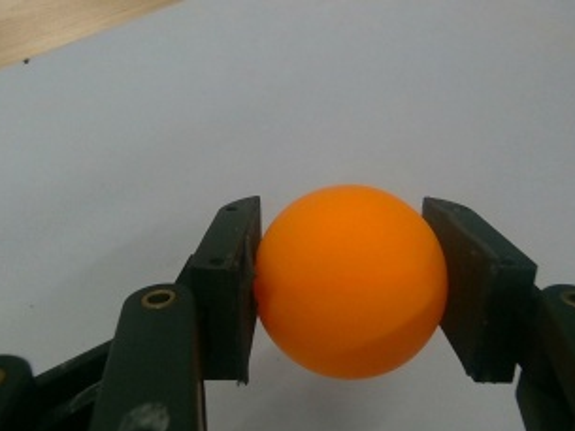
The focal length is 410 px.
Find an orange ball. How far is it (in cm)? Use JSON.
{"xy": [351, 285], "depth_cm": 7.9}
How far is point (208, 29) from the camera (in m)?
0.22
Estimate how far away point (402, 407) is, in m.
0.13
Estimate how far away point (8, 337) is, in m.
0.13
